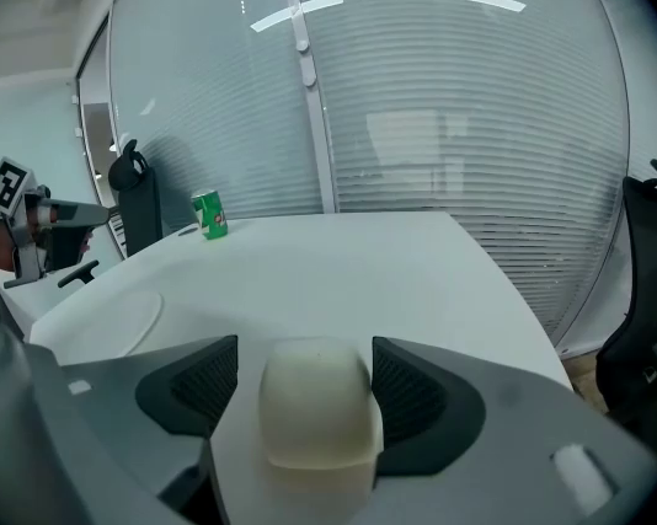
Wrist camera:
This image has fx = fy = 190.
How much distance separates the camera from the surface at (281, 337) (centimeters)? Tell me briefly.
The estimated depth of the surface at (281, 337) from the camera is 14.8 cm.
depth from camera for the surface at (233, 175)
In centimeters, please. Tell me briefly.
The surface at (233, 175) is at a depth of 50.9 cm.
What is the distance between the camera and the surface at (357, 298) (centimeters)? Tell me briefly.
From the lens, the surface at (357, 298) is about 18.3 cm away.
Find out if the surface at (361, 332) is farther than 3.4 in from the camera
Yes.
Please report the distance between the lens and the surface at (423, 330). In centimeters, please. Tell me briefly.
The z-distance from the camera to the surface at (423, 330) is 14.1 cm.
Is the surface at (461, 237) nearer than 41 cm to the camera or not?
Yes.
